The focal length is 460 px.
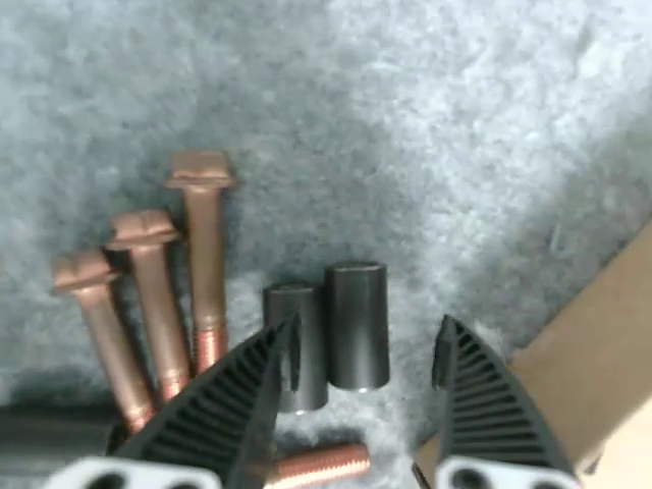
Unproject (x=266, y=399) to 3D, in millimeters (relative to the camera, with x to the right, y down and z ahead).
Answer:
(-16, 34, 100)

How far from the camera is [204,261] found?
12.0 centimetres

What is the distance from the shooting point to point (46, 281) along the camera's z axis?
0.407 feet

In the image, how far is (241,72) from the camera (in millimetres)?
126

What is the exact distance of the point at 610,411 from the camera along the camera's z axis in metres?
0.100

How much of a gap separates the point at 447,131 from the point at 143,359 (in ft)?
0.352

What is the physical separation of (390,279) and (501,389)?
0.155ft

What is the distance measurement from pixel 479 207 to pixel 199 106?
0.278 ft

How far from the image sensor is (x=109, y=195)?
0.408 ft

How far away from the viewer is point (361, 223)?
0.133 m

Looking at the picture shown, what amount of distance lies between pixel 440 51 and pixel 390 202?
0.148ft

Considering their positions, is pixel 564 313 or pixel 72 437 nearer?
pixel 72 437

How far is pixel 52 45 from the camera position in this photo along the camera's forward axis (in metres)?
0.120

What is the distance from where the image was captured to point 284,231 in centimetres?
13.0

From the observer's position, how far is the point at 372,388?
0.400 ft

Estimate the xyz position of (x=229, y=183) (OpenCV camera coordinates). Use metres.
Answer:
(-0.028, -0.016, 0.117)

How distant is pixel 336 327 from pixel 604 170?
0.094 meters

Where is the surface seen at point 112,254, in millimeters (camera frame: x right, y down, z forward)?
(-61, 2, 125)

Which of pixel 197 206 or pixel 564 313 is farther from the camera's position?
pixel 564 313

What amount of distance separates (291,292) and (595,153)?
0.100 m
